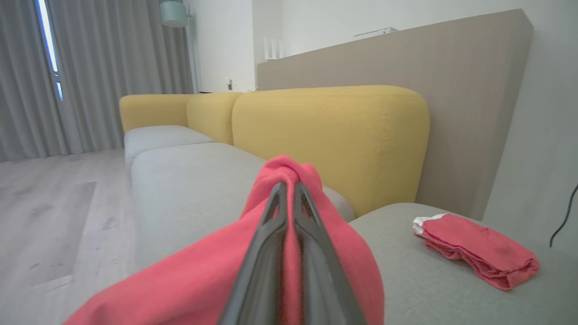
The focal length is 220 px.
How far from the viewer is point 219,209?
1.842 feet

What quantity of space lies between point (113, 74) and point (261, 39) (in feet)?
7.141

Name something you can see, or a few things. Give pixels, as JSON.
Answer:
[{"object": "garment", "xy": [198, 275]}]

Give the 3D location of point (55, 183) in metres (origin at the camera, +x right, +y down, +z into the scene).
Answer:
(-1.854, 0.086, 1.664)

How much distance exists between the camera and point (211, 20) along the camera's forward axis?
7.303 feet

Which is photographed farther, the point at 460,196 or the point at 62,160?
the point at 62,160

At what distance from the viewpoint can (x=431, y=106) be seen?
0.782 metres

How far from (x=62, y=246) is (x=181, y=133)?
1.054 m

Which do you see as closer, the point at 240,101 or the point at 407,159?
the point at 407,159

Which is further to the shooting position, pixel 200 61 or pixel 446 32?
pixel 200 61

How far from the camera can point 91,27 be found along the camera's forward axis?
2.396 meters

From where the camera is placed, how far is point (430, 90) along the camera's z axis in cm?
77.7

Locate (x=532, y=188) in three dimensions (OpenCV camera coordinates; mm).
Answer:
(802, 55, 685)

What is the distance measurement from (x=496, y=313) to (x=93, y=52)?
3728 millimetres

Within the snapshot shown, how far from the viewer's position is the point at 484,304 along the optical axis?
27.4cm

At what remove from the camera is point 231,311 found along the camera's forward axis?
2.09 inches

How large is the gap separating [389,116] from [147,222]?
0.726m

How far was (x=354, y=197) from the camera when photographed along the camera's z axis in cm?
73.3
